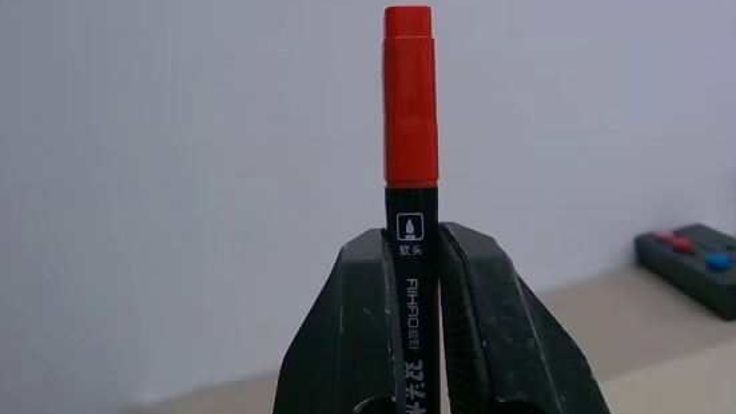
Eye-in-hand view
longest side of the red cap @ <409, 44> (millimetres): 34
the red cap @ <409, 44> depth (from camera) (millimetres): 98
